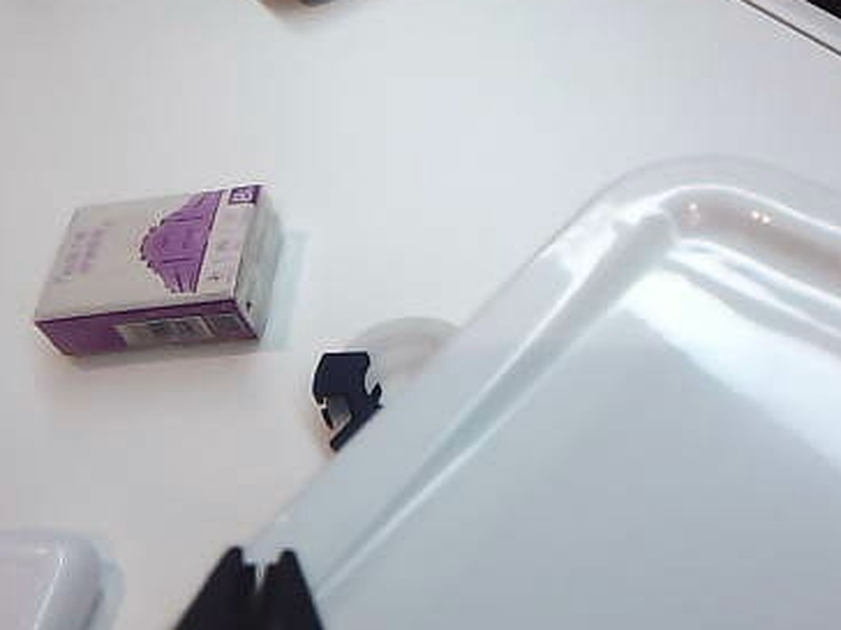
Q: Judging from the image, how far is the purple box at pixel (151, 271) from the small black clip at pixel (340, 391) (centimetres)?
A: roughly 8.3 cm
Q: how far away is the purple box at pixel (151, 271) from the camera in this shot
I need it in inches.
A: Its depth is about 13.8 in.
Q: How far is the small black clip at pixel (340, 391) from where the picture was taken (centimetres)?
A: Maybe 31.0 cm.
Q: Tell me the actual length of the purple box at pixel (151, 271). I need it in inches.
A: Around 3.1 in long.
